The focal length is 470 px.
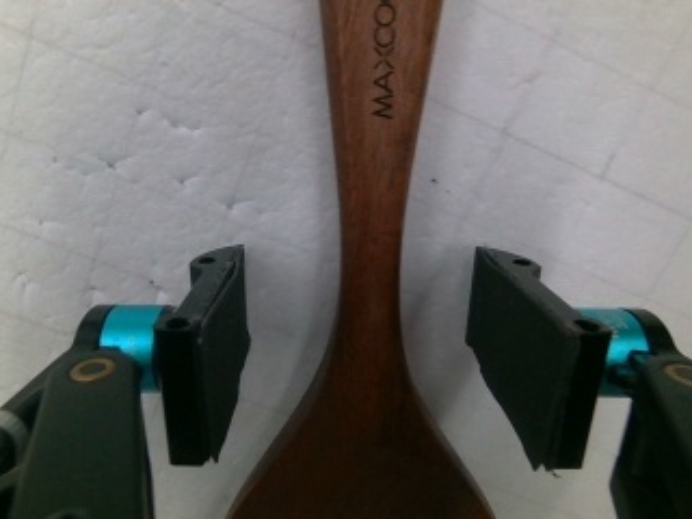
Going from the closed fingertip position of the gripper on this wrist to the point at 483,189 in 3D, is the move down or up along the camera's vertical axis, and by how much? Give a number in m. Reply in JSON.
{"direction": "up", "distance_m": 0.023}

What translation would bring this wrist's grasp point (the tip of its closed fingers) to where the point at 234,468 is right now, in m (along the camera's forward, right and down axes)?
(0.002, -0.030, 0.045)

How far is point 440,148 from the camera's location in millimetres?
99

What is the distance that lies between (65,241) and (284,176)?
49mm

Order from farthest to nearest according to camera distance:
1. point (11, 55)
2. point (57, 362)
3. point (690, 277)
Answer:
point (690, 277)
point (11, 55)
point (57, 362)

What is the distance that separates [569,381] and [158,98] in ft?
0.29

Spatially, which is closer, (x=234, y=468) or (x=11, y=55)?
(x=11, y=55)

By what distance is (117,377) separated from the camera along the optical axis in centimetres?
6.0

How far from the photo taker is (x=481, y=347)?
9.2cm

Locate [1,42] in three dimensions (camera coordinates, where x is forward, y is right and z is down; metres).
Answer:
(0.086, -0.067, -0.042)

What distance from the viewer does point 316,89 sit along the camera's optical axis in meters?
0.09

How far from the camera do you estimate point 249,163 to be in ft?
0.32

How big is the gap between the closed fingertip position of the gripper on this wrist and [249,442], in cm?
4.5

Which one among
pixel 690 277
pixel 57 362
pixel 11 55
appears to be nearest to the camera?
pixel 57 362

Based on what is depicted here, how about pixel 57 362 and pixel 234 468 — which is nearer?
pixel 57 362

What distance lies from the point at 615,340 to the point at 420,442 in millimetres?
39

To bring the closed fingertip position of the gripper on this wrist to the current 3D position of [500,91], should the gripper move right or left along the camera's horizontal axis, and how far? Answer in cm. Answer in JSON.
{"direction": "right", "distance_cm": 2.9}

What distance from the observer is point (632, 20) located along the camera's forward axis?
0.10 metres

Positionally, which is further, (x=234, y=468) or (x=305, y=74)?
(x=234, y=468)

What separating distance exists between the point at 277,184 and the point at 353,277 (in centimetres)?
2.9

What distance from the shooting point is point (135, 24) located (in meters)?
0.09

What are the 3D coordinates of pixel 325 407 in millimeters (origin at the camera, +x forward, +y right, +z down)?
(88, -4, 28)

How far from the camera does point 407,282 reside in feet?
0.35

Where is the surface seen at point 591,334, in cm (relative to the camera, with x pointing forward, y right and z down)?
(6.4, 3.2, 1.0)

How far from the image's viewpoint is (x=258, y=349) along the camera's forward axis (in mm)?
108

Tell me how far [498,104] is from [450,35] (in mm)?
17

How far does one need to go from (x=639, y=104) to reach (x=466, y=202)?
40 mm
